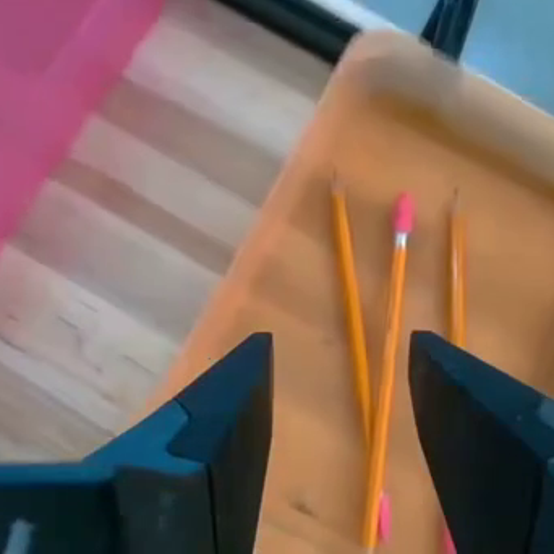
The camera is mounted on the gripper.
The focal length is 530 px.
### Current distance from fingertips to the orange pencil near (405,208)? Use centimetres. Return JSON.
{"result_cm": 20.3}

